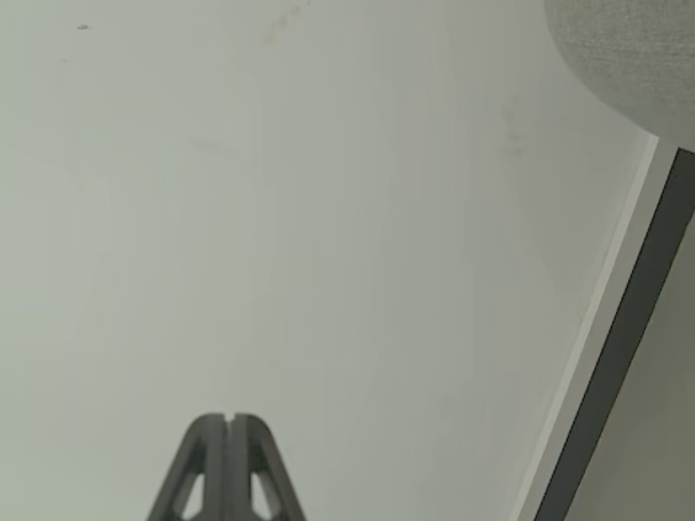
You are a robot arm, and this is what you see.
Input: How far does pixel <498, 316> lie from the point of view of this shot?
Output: About 722 mm.
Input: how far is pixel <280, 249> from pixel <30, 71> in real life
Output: About 270 mm.
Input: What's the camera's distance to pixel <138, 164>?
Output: About 599 mm.
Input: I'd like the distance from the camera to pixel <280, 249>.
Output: About 651 mm.
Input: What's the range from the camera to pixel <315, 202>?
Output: About 644 mm.
